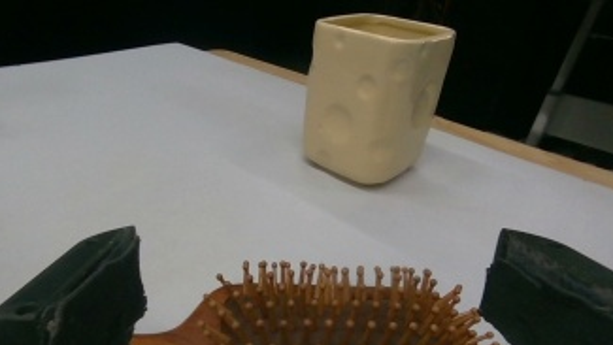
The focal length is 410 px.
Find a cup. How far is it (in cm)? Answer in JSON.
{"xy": [376, 97], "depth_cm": 27.7}
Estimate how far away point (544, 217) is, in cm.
30.4
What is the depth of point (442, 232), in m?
0.282
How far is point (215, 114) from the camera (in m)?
0.428
